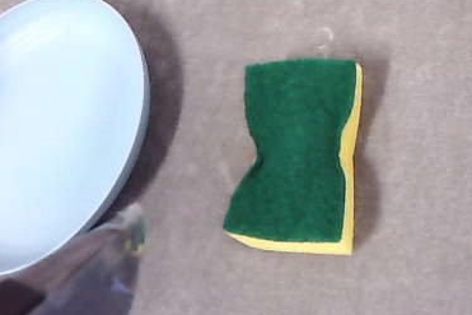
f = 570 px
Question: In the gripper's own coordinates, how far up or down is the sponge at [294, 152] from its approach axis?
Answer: It's 2.2in down in the gripper's frame.

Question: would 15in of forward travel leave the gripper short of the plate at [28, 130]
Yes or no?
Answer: no

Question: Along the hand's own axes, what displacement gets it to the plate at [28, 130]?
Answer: Shift 8.0in left, 3.5in down and 10.5in forward.

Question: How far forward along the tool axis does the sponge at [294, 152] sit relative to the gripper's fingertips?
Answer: That'd be 6.3in.

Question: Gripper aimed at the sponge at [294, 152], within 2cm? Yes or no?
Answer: no

